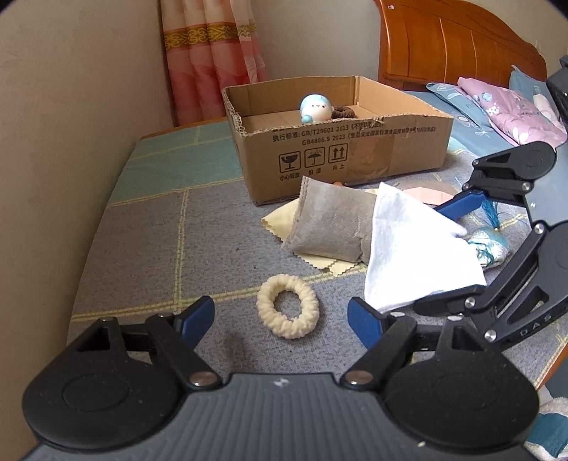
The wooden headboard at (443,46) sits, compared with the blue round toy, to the right in the photo.
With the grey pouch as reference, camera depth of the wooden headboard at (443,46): farther.
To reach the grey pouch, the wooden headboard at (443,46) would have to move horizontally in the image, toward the left.
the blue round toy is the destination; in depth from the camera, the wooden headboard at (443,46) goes closer
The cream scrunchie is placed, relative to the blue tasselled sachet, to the left in this shot.
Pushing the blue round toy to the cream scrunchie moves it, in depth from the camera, closer
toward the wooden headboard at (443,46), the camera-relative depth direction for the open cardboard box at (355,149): farther
